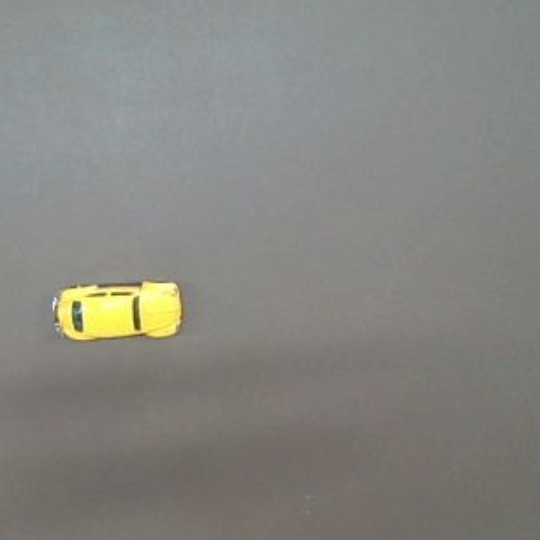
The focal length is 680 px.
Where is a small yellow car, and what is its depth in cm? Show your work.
Location: (118, 312)
Opposite edges: (53, 313), (181, 309)
Span in pixels = sqrt((181 - 53)**2 + (313 - 309)**2) = 128 px
Actual span ~ 10.9 cm
Distance from the camera = focal length * actual span / span in pixels = 680 * 10.9 / 128 = 57.9 cm
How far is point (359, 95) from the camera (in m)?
0.564
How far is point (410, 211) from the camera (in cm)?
58.8
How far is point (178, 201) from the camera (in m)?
0.580
